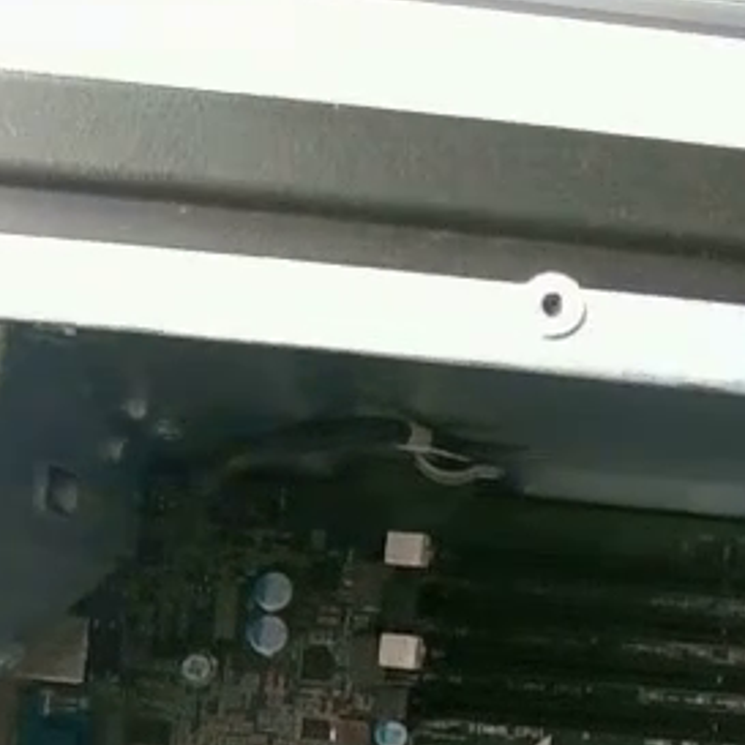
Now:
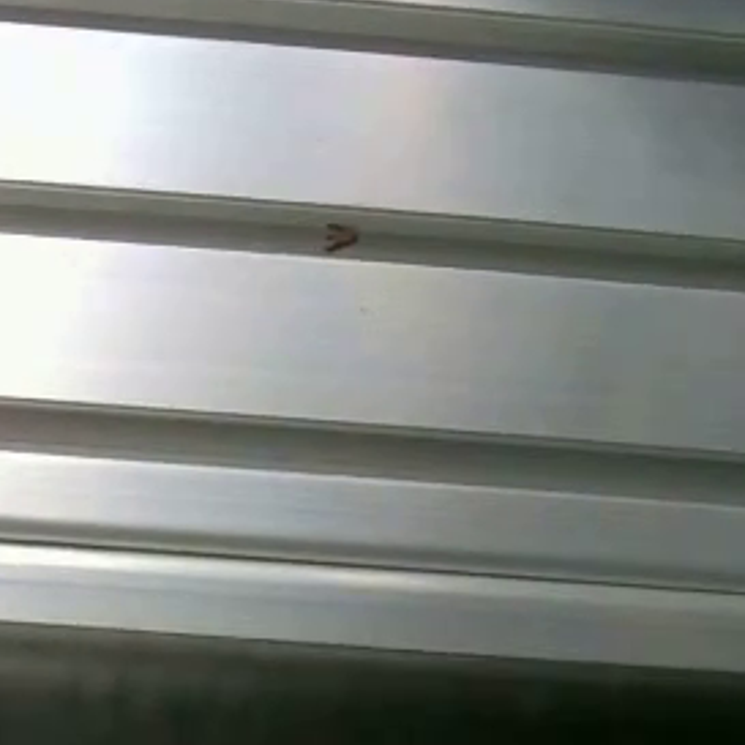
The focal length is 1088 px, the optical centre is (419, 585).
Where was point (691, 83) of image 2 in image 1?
out of view
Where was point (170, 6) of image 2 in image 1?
[613, 1]
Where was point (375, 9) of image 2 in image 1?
out of view
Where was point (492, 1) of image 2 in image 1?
out of view
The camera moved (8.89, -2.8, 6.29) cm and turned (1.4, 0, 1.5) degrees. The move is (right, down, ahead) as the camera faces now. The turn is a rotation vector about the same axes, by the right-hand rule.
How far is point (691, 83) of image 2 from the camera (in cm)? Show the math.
In image 1: out of view, so can't triangulate
Depth by eye ≈ 20.0 cm
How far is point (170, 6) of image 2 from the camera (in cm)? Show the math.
In image 1: (613, 1)
Lens distortion: small
Without the rotation = (613, 1) rotated by (-1.4, 0, -1.5) degrees = (596, 30)
Disparity in x = 596 - 170 = 426 px
Pixels from centre = 596 - 419 = 177 px
Depth = (focal length · move right - pixels from centre · move ahead) / disparity = (1088 · 8.89 - 177 · 6.29) / 426 = (9672.32 - 1113.33) / 426 = 8558.99 / 426 = 20.1 cm
